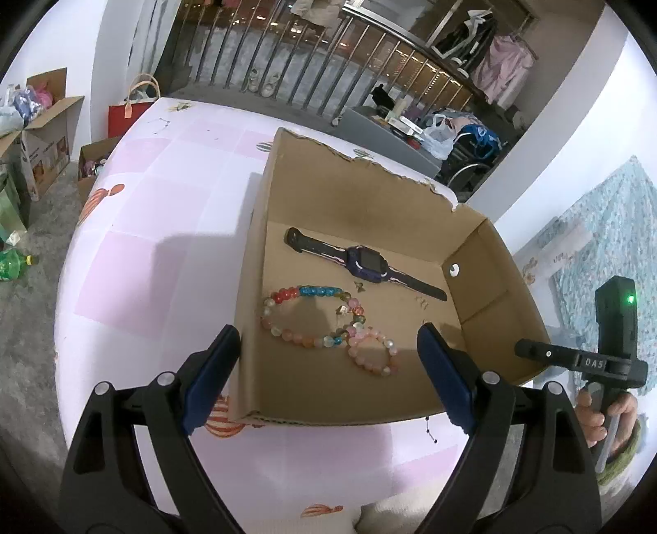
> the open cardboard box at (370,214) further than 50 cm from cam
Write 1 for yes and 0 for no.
0
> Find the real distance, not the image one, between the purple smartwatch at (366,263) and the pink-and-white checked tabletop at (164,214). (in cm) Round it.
approximately 22 cm
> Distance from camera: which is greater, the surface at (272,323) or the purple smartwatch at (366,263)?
the purple smartwatch at (366,263)
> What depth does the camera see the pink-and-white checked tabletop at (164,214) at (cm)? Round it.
approximately 22 cm
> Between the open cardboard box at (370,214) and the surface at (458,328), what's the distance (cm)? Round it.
approximately 18 cm
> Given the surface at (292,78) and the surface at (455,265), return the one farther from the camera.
the surface at (292,78)
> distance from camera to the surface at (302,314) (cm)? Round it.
approximately 21 cm
